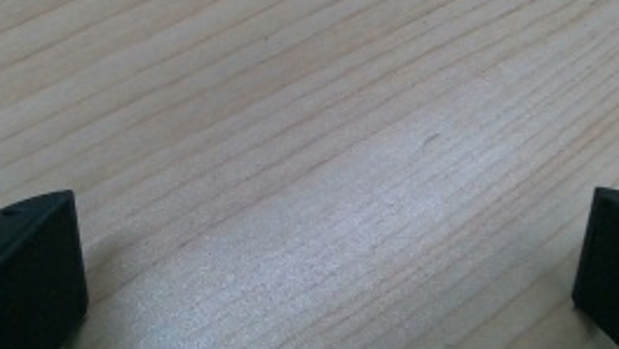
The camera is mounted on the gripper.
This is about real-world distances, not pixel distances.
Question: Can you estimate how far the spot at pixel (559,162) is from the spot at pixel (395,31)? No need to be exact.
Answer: 6 cm.

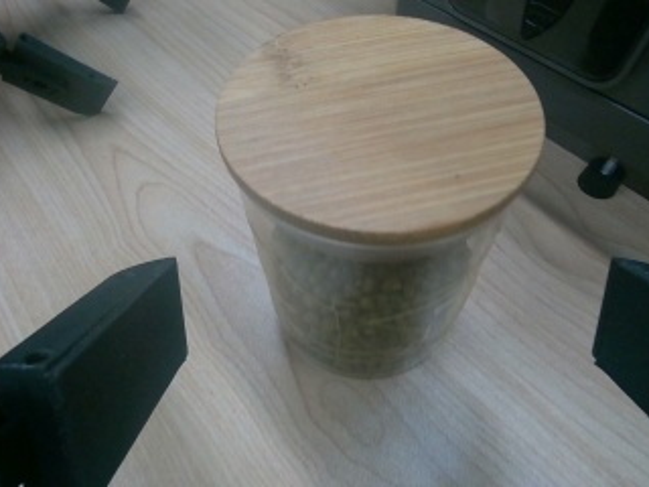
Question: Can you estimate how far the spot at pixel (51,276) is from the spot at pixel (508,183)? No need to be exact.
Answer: 14 cm.

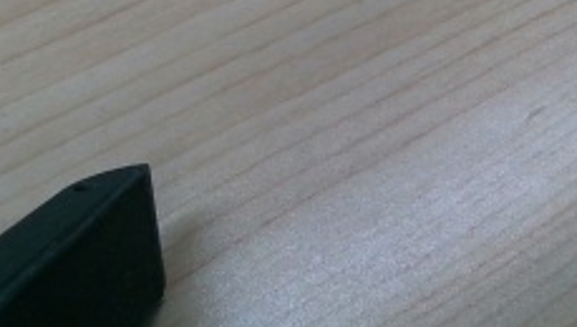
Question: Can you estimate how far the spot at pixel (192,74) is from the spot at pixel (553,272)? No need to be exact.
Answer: 10 cm.

